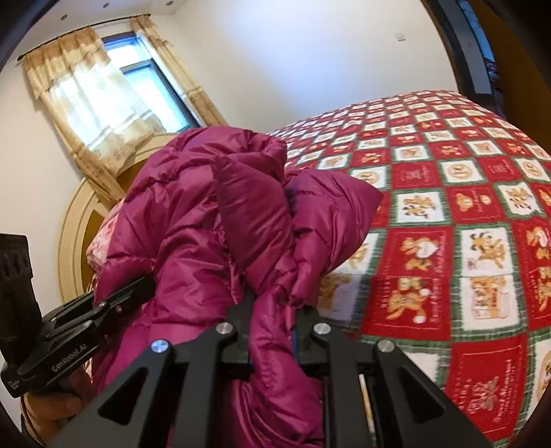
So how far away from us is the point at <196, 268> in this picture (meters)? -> 0.113 meters
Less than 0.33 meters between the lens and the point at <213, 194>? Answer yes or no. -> yes
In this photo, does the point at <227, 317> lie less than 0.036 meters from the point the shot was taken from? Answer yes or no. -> no
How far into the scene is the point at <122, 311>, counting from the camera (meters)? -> 0.120 meters
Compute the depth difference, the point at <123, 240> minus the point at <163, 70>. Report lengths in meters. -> -1.254 meters
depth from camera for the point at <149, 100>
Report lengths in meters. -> 1.533 meters
